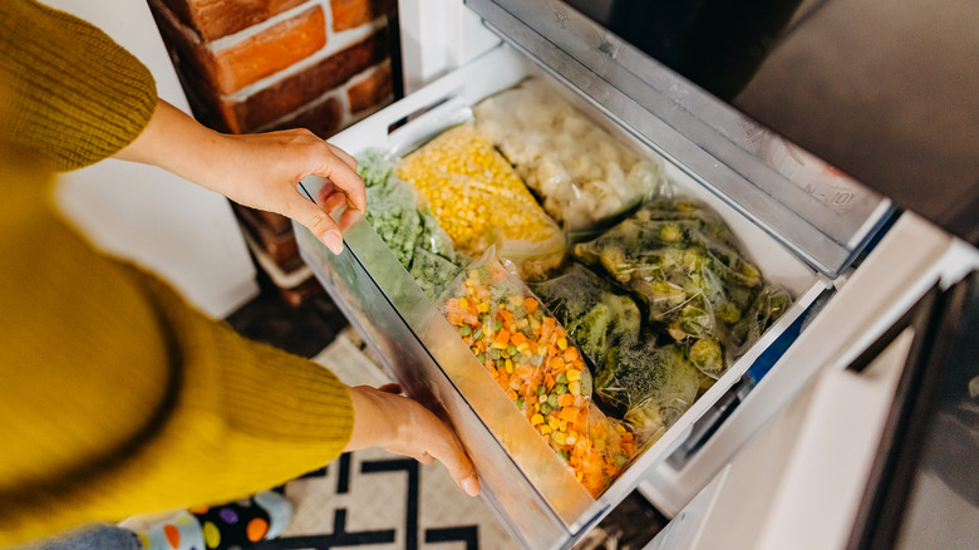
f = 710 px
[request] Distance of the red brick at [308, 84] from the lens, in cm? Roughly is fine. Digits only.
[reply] 92
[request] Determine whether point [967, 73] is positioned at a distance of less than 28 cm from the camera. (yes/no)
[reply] no
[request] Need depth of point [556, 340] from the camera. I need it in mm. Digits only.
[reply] 726
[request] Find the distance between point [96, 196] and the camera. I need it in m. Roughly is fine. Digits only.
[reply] 0.84
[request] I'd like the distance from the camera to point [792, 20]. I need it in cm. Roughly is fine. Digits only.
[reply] 48
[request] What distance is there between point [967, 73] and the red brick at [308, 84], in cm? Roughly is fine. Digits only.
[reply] 73
